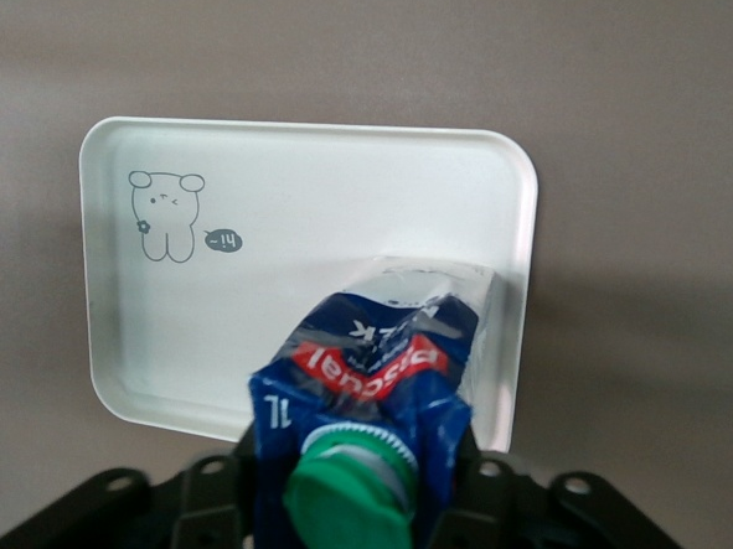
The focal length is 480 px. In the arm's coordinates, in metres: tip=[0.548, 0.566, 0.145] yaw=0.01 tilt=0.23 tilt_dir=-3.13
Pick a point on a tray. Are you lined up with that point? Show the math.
Tray: pixel (263, 217)
Going straight down, the gripper lands at: (368, 428)
Error right in the image ≈ -0.113 m
Error up in the image ≈ 0.066 m
Image right, in the arm's axes = (cos(yaw), sin(yaw)) = (cos(0.01), sin(0.01)) = (1.000, 0.010)
Image up, in the arm's axes = (-sin(yaw), cos(yaw)) = (-0.010, 1.000)
Move = error right × image right + error up × image up = -0.113 × (1.000, 0.010) + 0.066 × (-0.010, 1.000) = (-0.114, 0.065) m
Target = tip + move = (0.548, 0.566) + (-0.114, 0.065) = (0.434, 0.631) m
Distance to move = √((-0.114)² + 0.065²) = 0.131 m
Lined up (within 0.02 m)? 0.131 ≥ 0.02, so no
